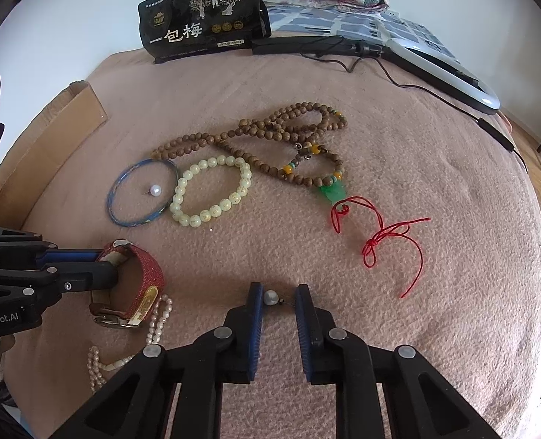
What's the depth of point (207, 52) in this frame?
Roughly 32.0 centimeters.
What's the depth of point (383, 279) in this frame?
Roughly 12.2 centimeters.
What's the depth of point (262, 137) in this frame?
Roughly 17.1 centimeters.
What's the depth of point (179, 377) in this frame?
Roughly 6.2 centimeters.
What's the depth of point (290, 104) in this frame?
Roughly 21.0 centimeters.
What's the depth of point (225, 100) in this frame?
Roughly 22.3 centimeters.
